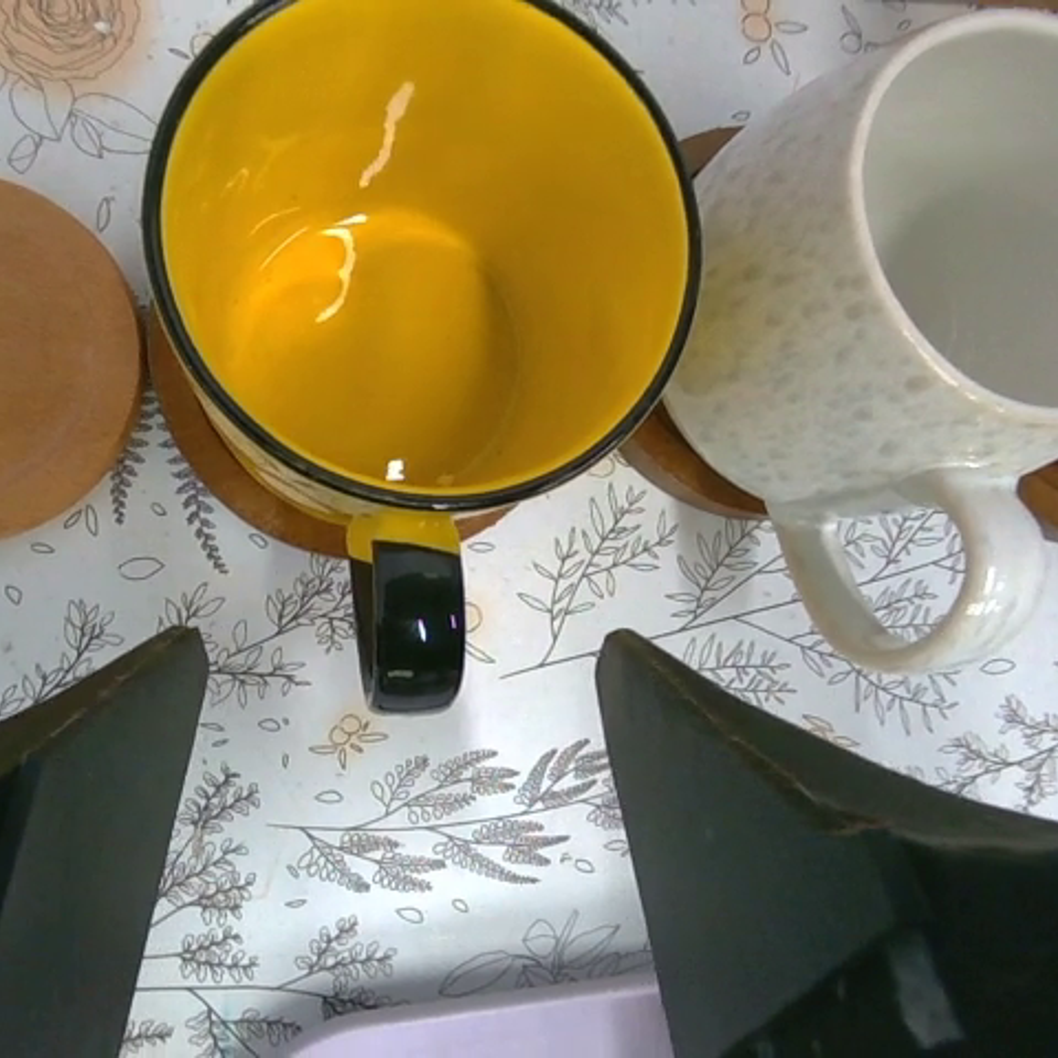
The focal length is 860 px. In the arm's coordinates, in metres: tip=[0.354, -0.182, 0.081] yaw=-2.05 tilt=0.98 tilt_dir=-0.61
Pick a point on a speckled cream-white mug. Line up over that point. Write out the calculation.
Speckled cream-white mug: pixel (907, 340)
Going straight down, the gripper lands at: (397, 647)
Error right in the picture ≈ 0.082 m
Error up in the picture ≈ 0.053 m
Picture right, in the arm's axes = (cos(yaw), sin(yaw)) = (cos(-2.05), sin(-2.05)) = (-0.461, -0.887)
Picture up, in the arm's axes = (-sin(yaw), cos(yaw)) = (0.887, -0.461)
Move = error right × picture right + error up × picture up = 0.082 × (-0.461, -0.887) + 0.053 × (0.887, -0.461) = (0.009, -0.097) m
Target = tip + move = (0.354, -0.182) + (0.009, -0.097) = (0.363, -0.279) m
Distance to move = √(0.009² + (-0.097)²) = 0.097 m
Lined up before moving (within 0.02 m)? 0.097 ≥ 0.02, so no
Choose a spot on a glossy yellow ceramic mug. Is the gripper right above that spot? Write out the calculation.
Glossy yellow ceramic mug: pixel (422, 221)
Going straight down, the gripper lands at: (397, 647)
Error right in the picture ≈ 0.014 m
Error up in the picture ≈ 0.101 m
Picture right, in the arm's axes = (cos(yaw), sin(yaw)) = (cos(-2.05), sin(-2.05)) = (-0.461, -0.887)
Picture up, in the arm's axes = (-sin(yaw), cos(yaw)) = (0.887, -0.461)
Move = error right × picture right + error up × picture up = 0.014 × (-0.461, -0.887) + 0.101 × (0.887, -0.461) = (0.083, -0.059) m
Target = tip + move = (0.354, -0.182) + (0.083, -0.059) = (0.437, -0.241) m
Distance to move = √(0.083² + (-0.059)²) = 0.102 m
Lined up (within 0.02 m)? 0.102 ≥ 0.02, so no
